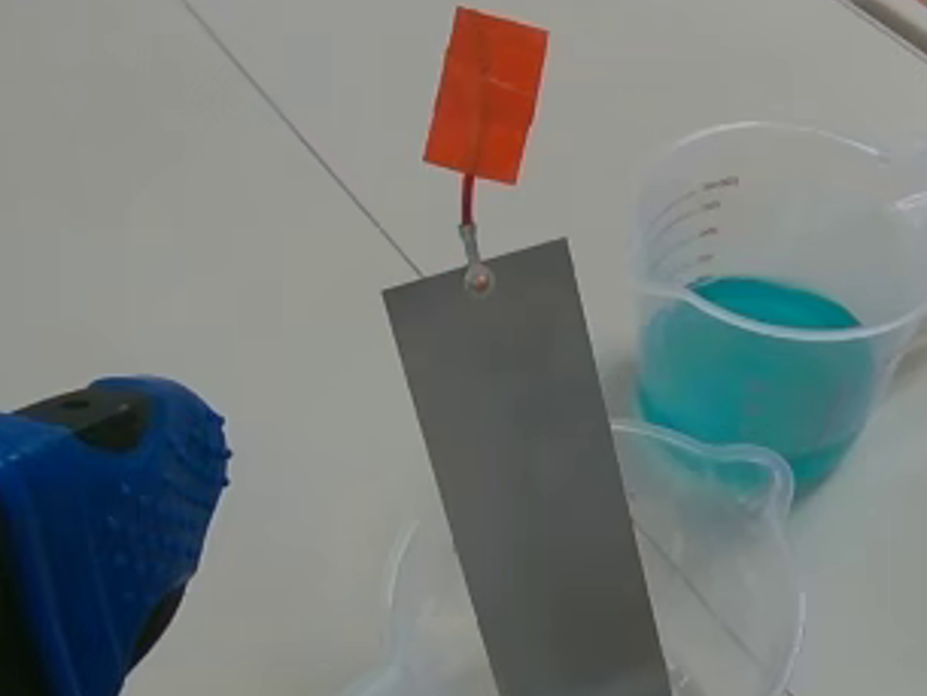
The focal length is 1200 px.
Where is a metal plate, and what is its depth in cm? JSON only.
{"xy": [503, 375], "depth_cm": 27.8}
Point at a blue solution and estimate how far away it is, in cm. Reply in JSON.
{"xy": [718, 381], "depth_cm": 35.2}
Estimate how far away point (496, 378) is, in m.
0.278
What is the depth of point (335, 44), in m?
0.522
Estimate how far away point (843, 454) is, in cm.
38.9
